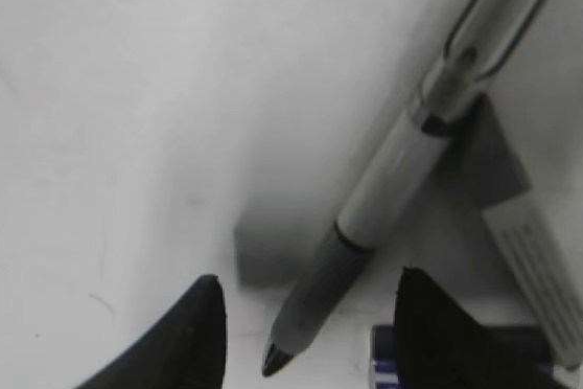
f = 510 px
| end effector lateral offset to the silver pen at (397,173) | 1.8 cm to the right |
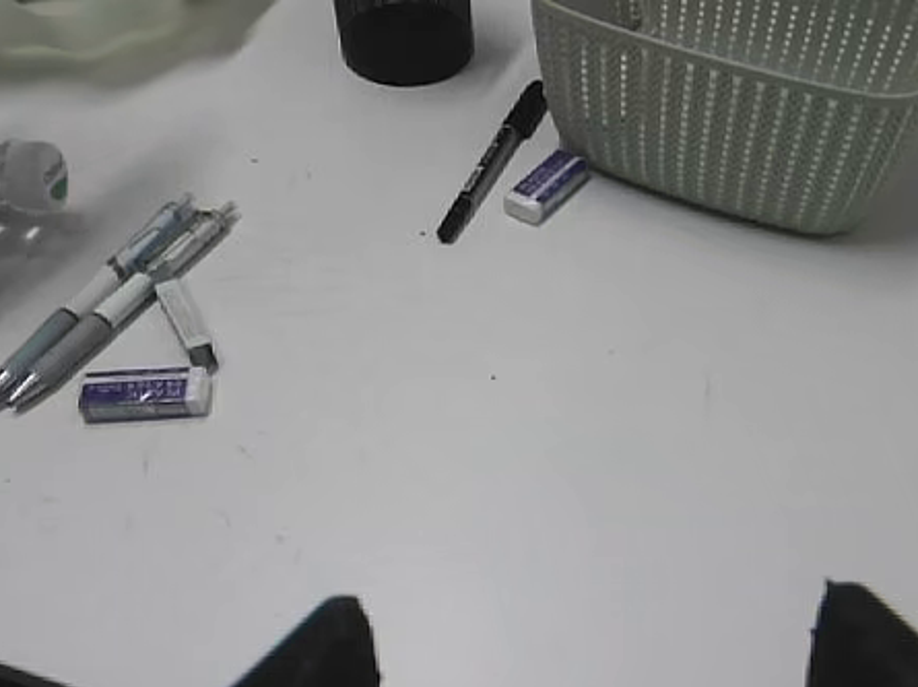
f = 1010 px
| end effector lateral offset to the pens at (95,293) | 22.3 cm to the left |
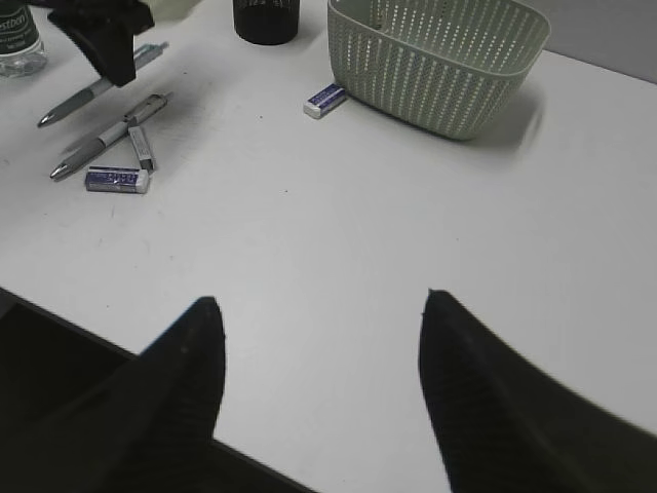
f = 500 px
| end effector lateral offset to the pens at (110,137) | 19.0 cm to the left |
